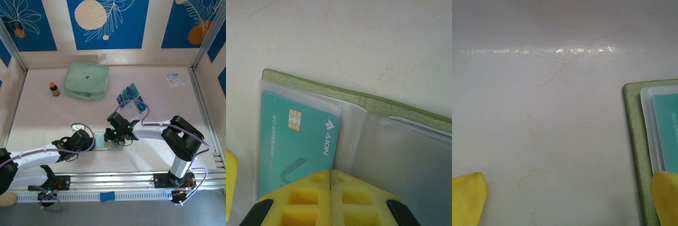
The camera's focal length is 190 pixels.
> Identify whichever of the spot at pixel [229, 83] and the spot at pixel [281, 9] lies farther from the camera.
spot at pixel [229, 83]
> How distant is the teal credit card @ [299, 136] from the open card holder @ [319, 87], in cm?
3.0
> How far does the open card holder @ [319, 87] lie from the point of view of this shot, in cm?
9.8
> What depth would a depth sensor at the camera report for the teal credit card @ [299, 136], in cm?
10.4
